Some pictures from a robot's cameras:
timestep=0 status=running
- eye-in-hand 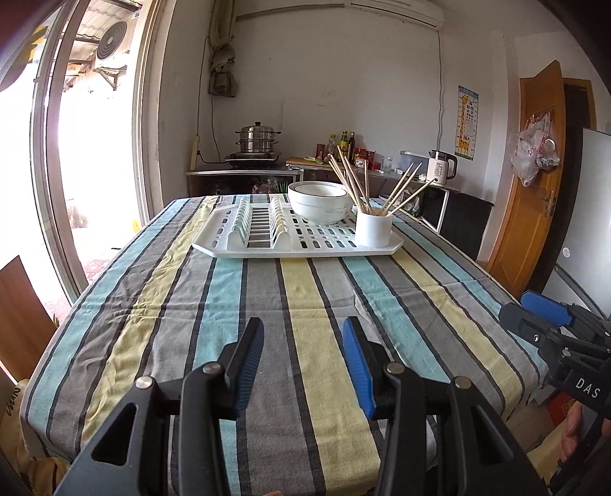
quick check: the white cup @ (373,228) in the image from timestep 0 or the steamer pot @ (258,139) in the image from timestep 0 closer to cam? The white cup.
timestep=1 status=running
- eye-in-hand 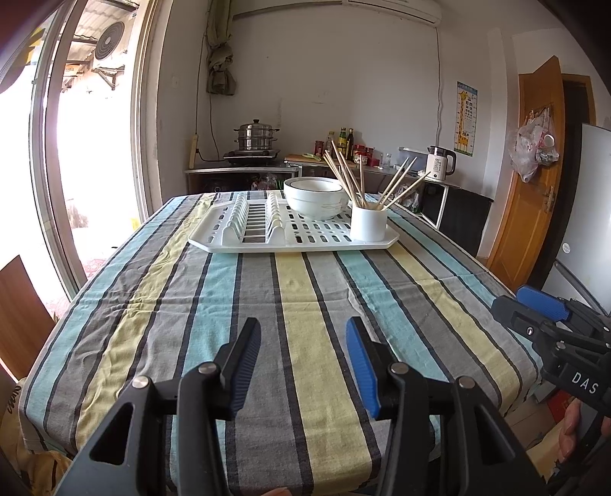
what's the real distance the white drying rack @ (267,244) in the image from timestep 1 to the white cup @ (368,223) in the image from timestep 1 Roughly 179 millimetres.
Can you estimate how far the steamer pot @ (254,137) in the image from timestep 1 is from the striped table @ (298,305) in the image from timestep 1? Roughly 1411 millimetres.
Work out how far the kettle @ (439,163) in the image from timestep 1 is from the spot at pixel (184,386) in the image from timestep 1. Roughly 1644 millimetres.
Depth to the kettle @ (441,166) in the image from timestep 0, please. Roughly 1237 millimetres.
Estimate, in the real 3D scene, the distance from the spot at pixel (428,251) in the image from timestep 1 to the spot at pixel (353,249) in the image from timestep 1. Roughly 173 millimetres.
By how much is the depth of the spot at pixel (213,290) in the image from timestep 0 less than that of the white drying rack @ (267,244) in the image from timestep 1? 90 millimetres.
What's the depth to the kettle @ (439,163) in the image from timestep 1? Roughly 1238 millimetres.
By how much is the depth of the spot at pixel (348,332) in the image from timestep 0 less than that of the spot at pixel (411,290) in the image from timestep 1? 199 millimetres.
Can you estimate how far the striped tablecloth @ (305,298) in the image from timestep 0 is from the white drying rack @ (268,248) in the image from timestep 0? Roughly 126 millimetres.
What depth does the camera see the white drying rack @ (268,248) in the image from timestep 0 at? Roughly 383 millimetres.
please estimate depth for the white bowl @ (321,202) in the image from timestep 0 Roughly 449 millimetres.
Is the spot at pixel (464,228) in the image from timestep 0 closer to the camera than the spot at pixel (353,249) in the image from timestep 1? No.
